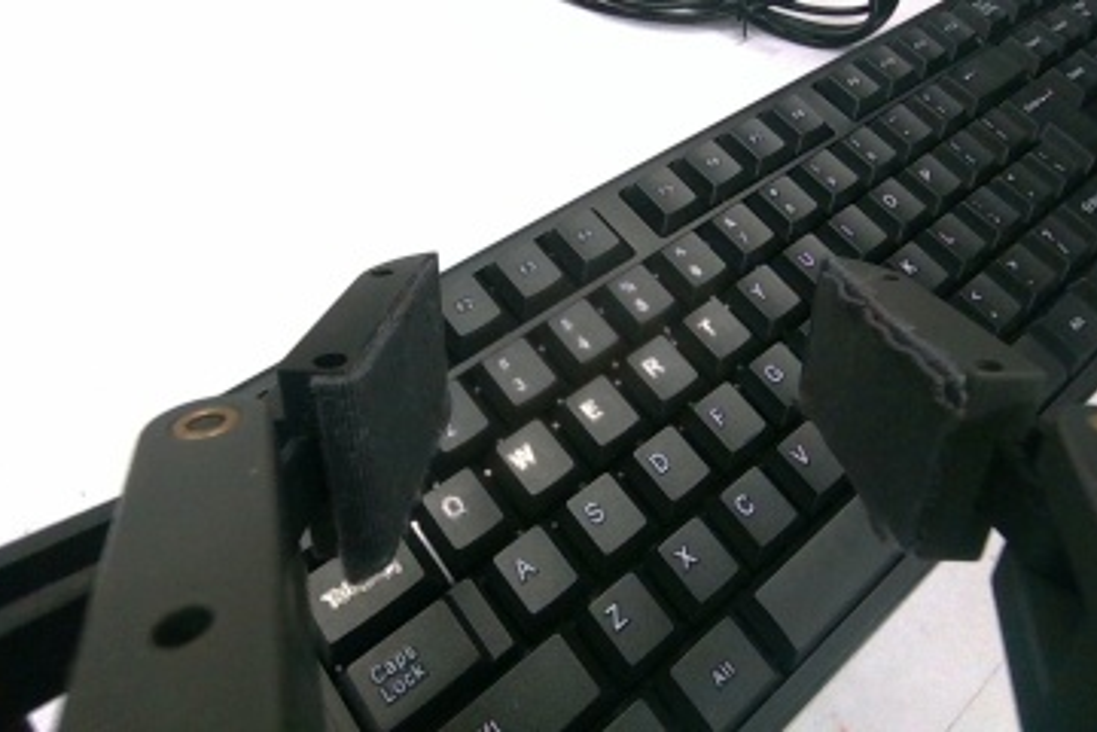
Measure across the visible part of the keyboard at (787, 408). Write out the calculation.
Physical size ~ 13.1 cm
Edge pixels: (653, 160), (894, 605)
Apparent size = sqrt((894 - 653)**2 + (605 - 160)**2) = 506 px
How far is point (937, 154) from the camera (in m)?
0.203
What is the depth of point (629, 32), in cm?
25.1
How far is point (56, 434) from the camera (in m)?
0.152
